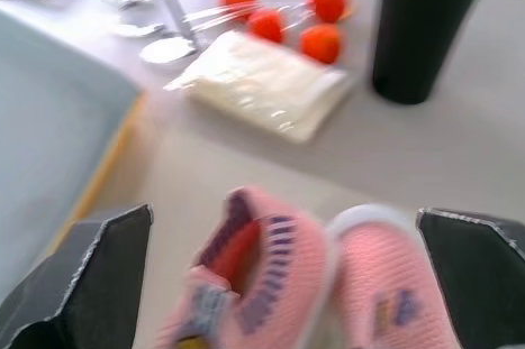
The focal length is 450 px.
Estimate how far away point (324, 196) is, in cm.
30.3
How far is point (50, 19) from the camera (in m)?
0.45
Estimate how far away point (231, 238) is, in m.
0.24
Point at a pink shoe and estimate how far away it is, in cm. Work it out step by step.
Position in the image: (260, 283)
Edge pixels: (195, 263), (315, 322)
Apparent size = √((315 - 195)² + (322 - 263)²) = 134 px
True size ≈ 7.2 cm
Distance from the camera = focal length · true size / apparent size = 450 · 7.2 / 134 = 24.2 cm
